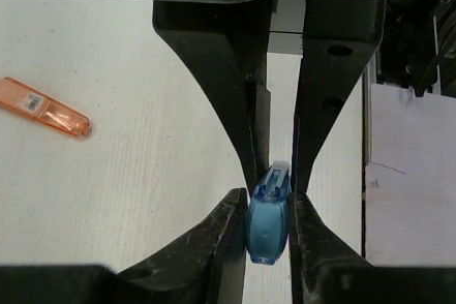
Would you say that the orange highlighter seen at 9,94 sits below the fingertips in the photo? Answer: no
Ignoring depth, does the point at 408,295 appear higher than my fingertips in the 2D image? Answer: no
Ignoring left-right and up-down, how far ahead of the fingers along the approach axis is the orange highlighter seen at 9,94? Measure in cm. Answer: ~18 cm
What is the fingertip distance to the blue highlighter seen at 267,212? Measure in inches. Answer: ~1 in
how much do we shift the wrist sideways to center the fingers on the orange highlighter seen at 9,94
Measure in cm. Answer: left by 23 cm
